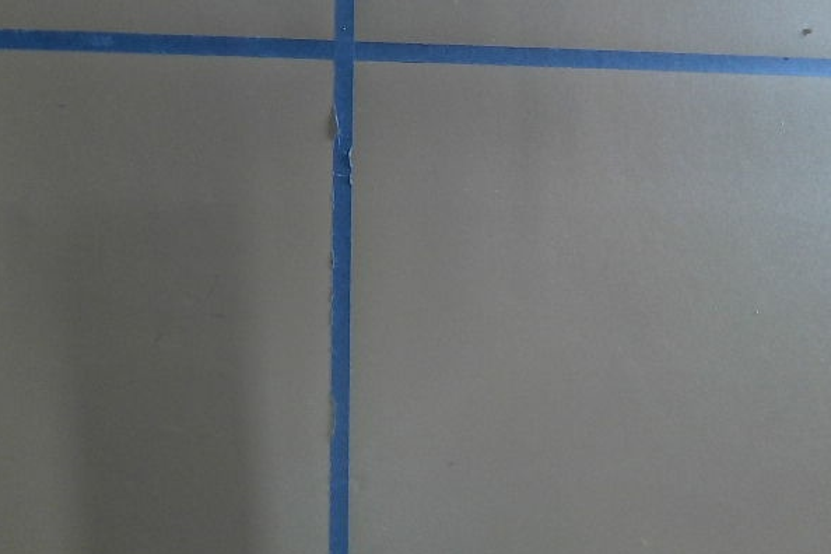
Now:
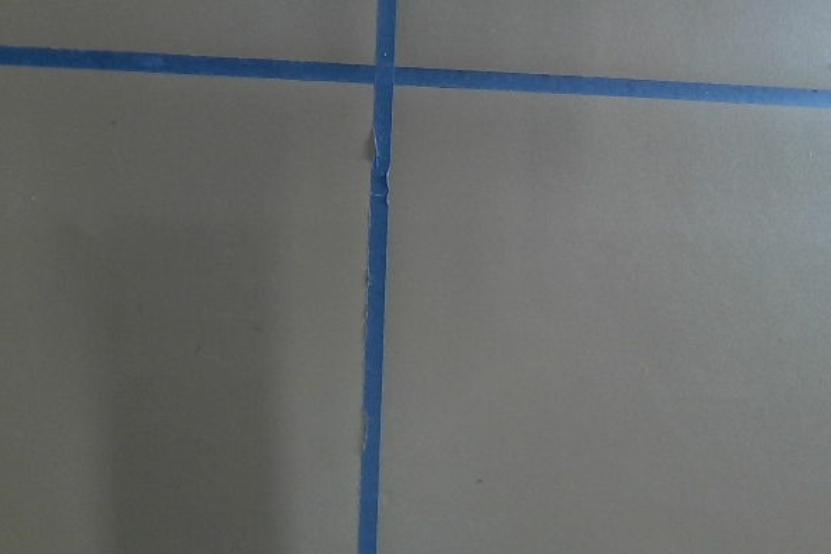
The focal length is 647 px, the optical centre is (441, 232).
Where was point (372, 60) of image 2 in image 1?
[331, 35]
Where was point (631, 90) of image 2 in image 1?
[599, 61]
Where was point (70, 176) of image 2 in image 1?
[18, 163]
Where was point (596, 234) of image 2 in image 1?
[566, 210]
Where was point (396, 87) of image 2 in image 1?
[357, 63]
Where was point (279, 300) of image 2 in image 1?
[241, 285]
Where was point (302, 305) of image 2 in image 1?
[266, 290]
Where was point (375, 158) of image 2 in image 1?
[337, 137]
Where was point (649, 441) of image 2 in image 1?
[624, 418]
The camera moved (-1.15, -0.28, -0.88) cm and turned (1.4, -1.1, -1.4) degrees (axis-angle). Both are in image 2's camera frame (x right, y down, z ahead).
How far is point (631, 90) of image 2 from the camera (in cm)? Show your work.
In image 1: (599, 61)
Lens distortion: small
Without the rotation = (599, 61) rotated by (-1.4, 1.1, 1.4) degrees = (615, 81)
Disparity in x = 615 - 631 = -16 px
Pixels from centre = 615 - 441 = 174 px
Depth = (focal length * move right - pixels from centre * move ahead) / disparity = (647 * (-1.15) - 174 * (-0.88)) / (-16) = (-744.05 - (-153.12)) / (-16) = -590.93 / (-16) = 36.9 cm
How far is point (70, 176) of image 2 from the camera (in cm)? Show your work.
In image 1: (18, 163)
Lens distortion: small
Without the rotation = (18, 163) rotated by (-1.4, 1.1, 1.4) degrees = (38, 170)
Disparity in x = 38 - 70 = -32 px
Pixels from centre = 38 - 441 = -403 px
Depth = (focal length * move right - pixels from centre * move ahead) / disparity = (647 * (-1.15) - (-403) * (-0.88)) / (-32) = (-744.05 - 354.64) / (-32) = -1098.69 / (-32) = 34.3 cm
